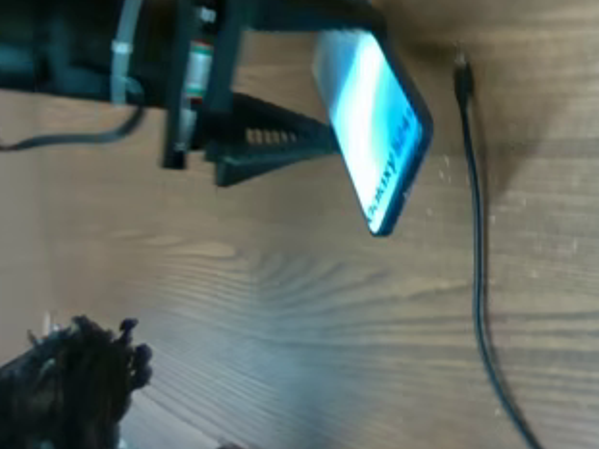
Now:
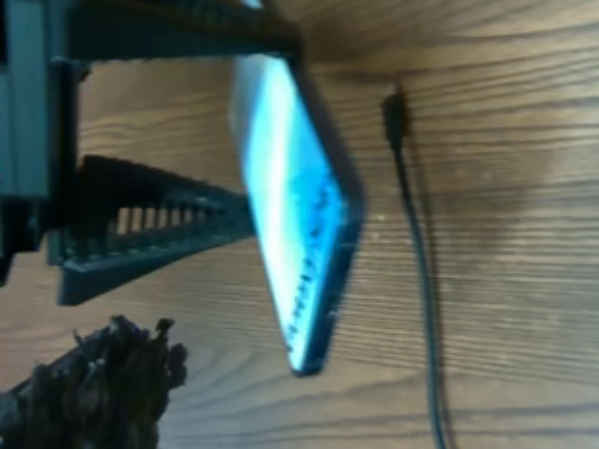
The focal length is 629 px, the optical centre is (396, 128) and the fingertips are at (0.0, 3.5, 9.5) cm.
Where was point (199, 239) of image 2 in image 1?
[305, 151]
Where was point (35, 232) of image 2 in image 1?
[203, 139]
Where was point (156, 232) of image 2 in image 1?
[279, 149]
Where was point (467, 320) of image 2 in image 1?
[508, 243]
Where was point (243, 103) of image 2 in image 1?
[331, 63]
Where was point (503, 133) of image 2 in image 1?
[546, 98]
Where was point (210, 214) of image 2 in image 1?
[309, 138]
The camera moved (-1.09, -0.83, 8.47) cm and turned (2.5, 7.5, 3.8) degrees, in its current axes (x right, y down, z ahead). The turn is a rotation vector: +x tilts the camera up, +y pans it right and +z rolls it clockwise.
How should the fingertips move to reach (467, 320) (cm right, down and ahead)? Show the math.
Match in image 1: (508, 243)
Lens distortion: small
Without the rotation = (508, 243) rotated by (-2.5, -7.5, -3.8) degrees = (433, 265)
Shift in y = 265 − 320 = -55 px
Pixels from centre = 265 − 128 = 137 px
Depth = (focal length × move down − pixels from centre × move ahead) / shift = (629 × (-0.83) − 137 × 8.47) / (-55) = (-522.07 − 1160.39) / (-55) = -1682.46 / (-55) = 30.6 cm
Right of the camera = (x − centre x) × depth / focal length = (467 − 396) × 30.6 / 629 = 3.5 cm
Down from the camera = (y − centre y) × depth / focal length = (320 − 128) × 30.6 / 629 = 9.3 cm
Offset = (right, down, depth) − fingertips = (3.5, 9.3, 30.6) − (0.0, 3.5, 9.5) = (3.5, 5.8, 21.1) cm
Between the fingers? no
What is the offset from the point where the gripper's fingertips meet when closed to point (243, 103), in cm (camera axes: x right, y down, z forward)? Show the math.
Match in image 1: (331, 63)
Lens distortion: small
Without the rotation = (331, 63) rotated by (-2.5, -7.5, -3.8) degrees = (243, 97)
Shift in y = 97 − 103 = -6 px, too small to triangulate
Estimated depth ≈ 27.5 cm
Right of the camera = (x − centre x) × depth / focal length = (243 − 396) × 27.5 / 629 = -6.7 cm
Down from the camera = (y − centre y) × depth / focal length = (103 − 128) × 27.5 / 629 = -1.1 cm
Offset = (right, down, depth) − fingertips = (-6.7, -1.1, 27.5) − (0.0, 3.5, 9.5) = (-6.7, -4.6, 18.0) cm
Between the fingers? no
